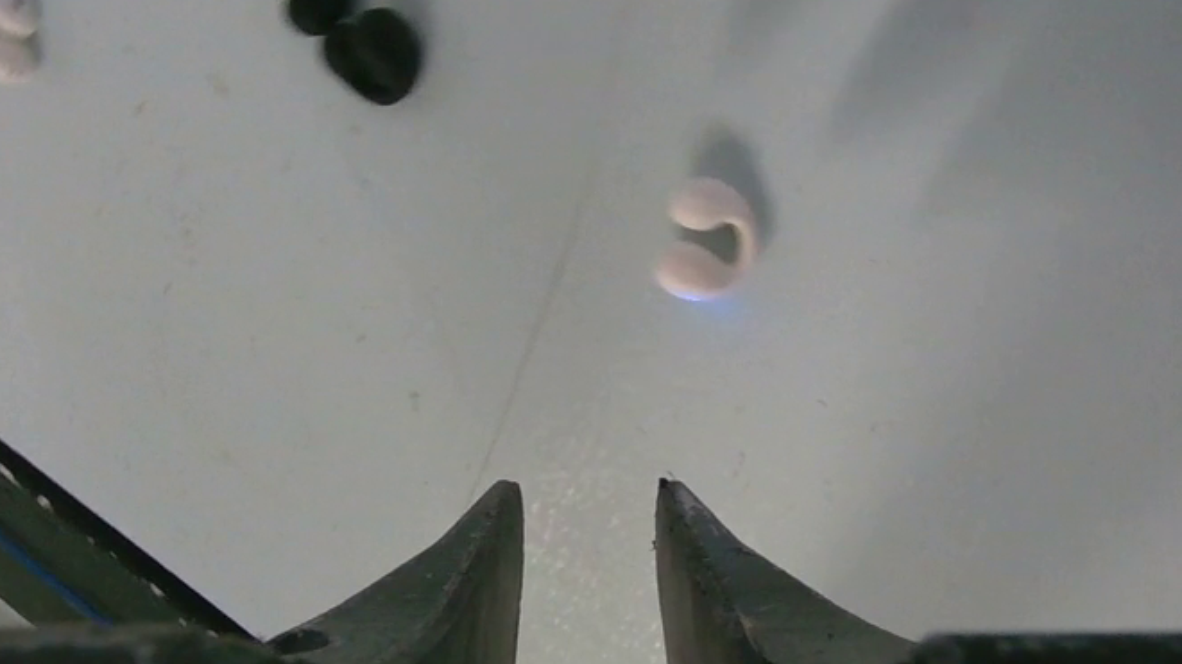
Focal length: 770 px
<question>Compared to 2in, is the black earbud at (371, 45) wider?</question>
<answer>no</answer>
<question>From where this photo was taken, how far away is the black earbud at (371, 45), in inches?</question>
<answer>7in</answer>
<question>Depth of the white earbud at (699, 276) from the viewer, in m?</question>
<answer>0.18m</answer>
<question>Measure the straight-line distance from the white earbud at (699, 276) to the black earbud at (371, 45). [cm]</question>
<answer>10cm</answer>
